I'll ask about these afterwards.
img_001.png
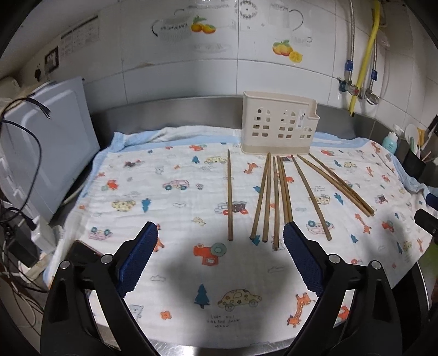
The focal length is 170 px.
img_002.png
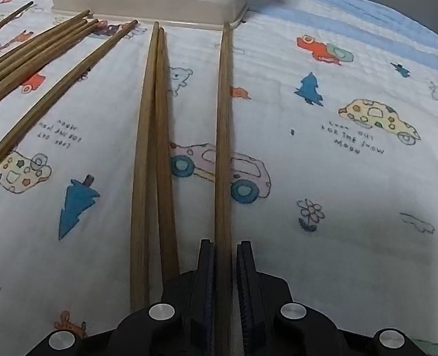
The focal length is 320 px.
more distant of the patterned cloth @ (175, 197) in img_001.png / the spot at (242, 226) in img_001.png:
patterned cloth @ (175, 197) in img_001.png
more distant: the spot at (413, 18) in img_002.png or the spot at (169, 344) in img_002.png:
spot at (413, 18) in img_002.png
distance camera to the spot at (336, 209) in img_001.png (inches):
10
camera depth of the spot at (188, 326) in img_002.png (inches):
3
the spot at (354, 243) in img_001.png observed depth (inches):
8
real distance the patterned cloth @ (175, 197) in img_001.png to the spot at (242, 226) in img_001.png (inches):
5
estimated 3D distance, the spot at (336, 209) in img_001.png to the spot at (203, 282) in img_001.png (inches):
11
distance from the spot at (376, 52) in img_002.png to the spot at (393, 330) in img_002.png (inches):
9
